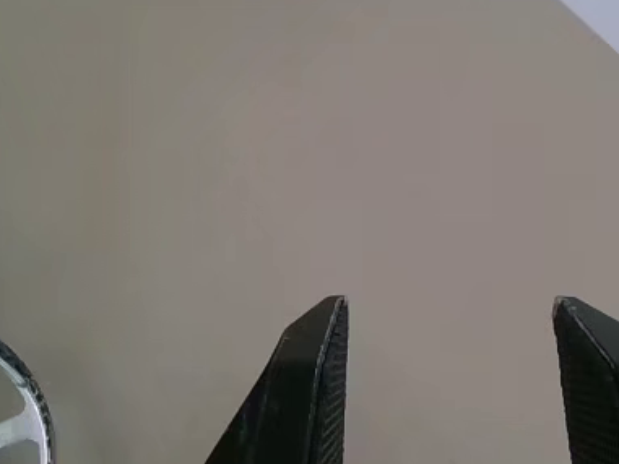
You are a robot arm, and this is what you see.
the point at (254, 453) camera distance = 70 millimeters
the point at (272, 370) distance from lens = 80 millimeters
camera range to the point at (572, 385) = 88 millimeters
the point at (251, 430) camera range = 72 millimeters
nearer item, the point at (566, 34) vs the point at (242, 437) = The point at (242, 437)
